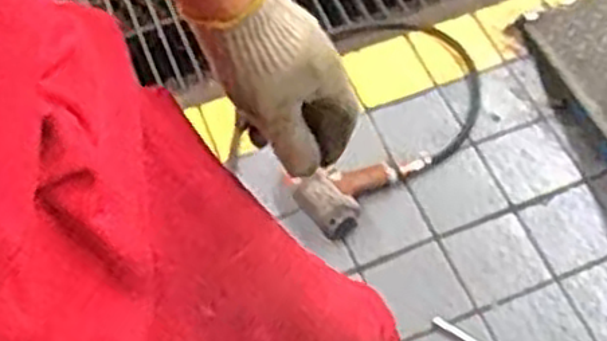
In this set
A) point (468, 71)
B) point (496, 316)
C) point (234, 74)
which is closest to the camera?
point (234, 74)

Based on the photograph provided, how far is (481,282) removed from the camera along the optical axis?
1.564 m

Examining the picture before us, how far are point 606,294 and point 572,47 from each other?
508 mm

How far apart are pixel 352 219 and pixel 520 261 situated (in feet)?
0.987

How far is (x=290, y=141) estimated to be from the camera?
62.2 cm

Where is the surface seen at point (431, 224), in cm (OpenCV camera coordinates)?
(22.9, 9.7, 162.4)

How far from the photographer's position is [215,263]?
0.640 metres

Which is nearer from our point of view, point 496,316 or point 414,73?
point 496,316

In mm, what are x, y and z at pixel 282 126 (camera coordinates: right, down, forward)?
(-14, -29, 610)

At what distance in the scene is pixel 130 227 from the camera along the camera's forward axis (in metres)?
0.457

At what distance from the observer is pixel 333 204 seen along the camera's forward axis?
63.11 inches

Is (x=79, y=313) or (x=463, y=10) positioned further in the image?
(x=463, y=10)

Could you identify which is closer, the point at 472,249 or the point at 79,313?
the point at 79,313

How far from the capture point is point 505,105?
1763 mm

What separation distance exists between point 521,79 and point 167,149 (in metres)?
1.344

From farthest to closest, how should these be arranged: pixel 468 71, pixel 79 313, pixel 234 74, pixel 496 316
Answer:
pixel 468 71, pixel 496 316, pixel 234 74, pixel 79 313

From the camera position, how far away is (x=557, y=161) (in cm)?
168.4

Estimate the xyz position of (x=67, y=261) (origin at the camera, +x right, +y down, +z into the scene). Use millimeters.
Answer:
(-110, 42, 426)

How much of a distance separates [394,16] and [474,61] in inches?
8.79

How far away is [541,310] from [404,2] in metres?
0.787

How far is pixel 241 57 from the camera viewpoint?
0.578 meters

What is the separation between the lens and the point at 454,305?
5.074 ft

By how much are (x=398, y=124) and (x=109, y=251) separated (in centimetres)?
134.5
